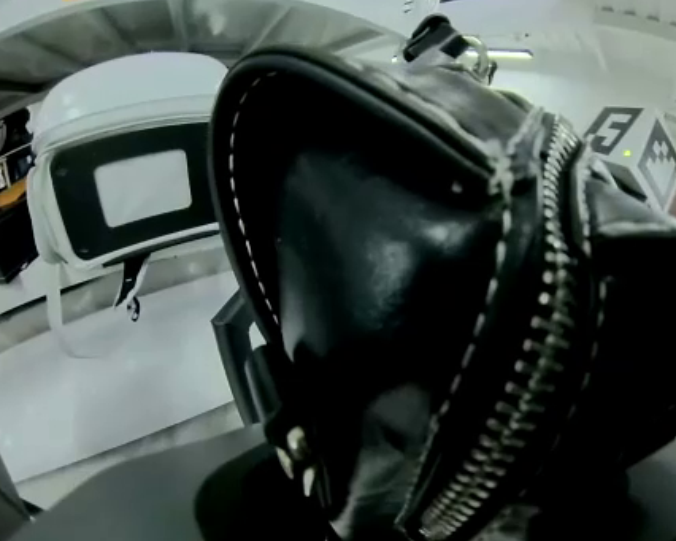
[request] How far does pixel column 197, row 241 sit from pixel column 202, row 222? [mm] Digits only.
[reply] 29
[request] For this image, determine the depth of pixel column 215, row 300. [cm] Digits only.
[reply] 96.0
